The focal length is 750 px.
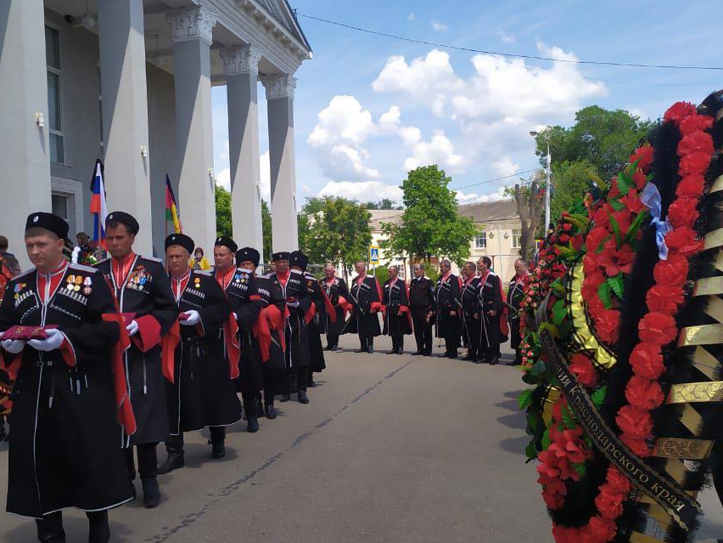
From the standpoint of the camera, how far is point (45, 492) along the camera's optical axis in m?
4.36

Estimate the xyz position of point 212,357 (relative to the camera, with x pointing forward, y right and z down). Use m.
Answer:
(7.31, -1.46, 0.84)

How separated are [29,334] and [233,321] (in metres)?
3.57

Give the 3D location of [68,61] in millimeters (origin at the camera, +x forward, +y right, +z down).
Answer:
(21605, -8689, -6223)

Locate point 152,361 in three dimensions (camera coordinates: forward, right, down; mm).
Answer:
(5921, -1676, 721)

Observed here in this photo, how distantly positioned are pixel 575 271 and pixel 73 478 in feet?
10.5

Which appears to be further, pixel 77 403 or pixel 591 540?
pixel 77 403

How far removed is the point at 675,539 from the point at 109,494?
3281mm

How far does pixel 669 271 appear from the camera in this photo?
96.6 inches

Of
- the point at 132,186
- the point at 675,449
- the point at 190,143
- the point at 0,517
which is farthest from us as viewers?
the point at 190,143

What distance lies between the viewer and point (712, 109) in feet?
8.59

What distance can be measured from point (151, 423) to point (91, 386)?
1338 millimetres

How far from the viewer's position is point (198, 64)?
20996mm

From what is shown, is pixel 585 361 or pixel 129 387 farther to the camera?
pixel 129 387

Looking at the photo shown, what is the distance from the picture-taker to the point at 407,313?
1864cm

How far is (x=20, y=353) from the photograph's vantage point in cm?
444

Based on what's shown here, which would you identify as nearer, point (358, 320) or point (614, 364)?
point (614, 364)

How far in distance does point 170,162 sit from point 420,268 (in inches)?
579

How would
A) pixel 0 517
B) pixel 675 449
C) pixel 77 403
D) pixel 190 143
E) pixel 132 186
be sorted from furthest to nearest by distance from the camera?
pixel 190 143 → pixel 132 186 → pixel 0 517 → pixel 77 403 → pixel 675 449

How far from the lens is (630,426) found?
250 cm

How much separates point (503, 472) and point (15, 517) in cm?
421

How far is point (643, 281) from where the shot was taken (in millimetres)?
2565

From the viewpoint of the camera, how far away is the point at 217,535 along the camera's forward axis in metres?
5.13
